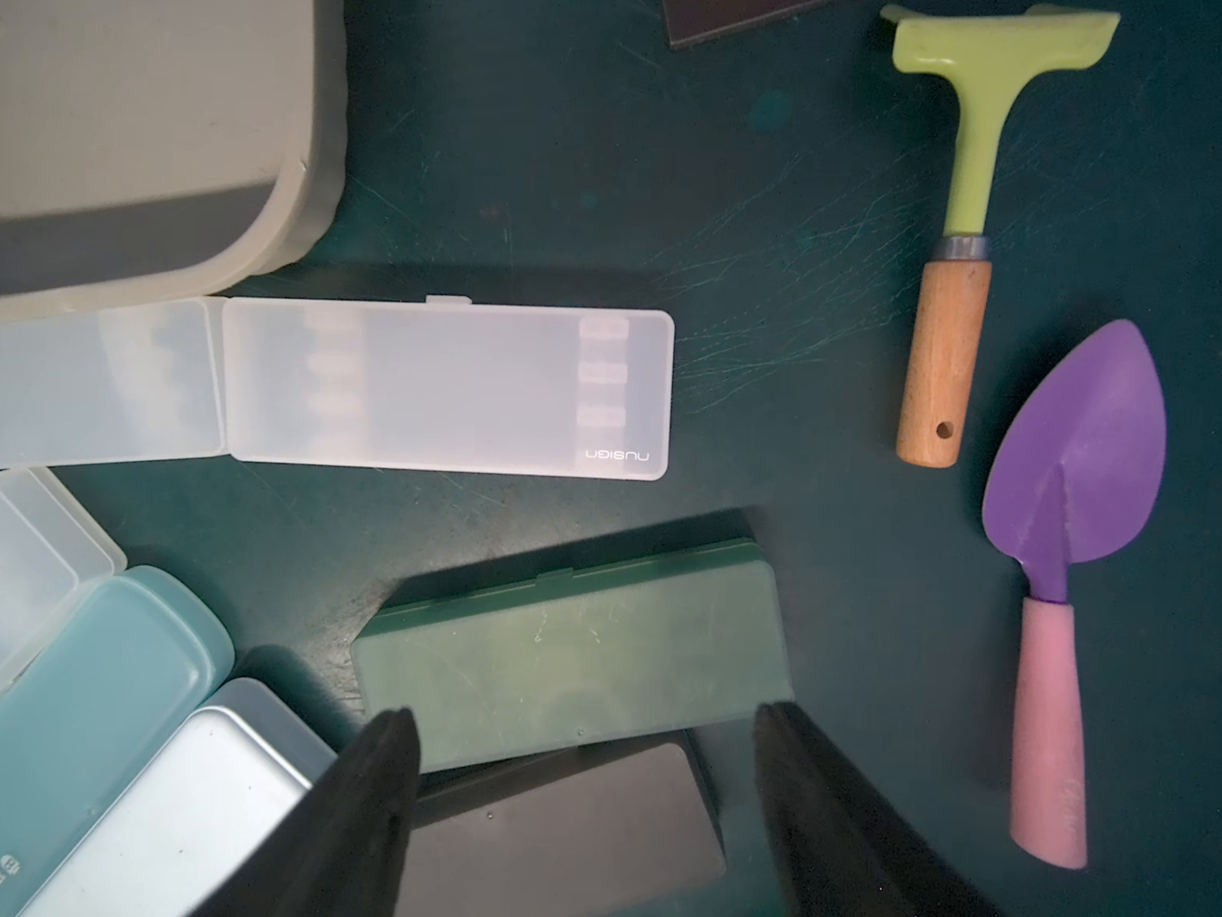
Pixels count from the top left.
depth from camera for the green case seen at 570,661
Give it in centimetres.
24.0 centimetres
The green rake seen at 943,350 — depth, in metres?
0.216 metres
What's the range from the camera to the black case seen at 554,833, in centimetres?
25.4 centimetres
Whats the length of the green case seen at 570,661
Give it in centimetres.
19.3 centimetres
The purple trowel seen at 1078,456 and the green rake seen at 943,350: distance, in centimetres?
8.6 centimetres
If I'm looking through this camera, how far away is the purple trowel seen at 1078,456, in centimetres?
23.5 centimetres
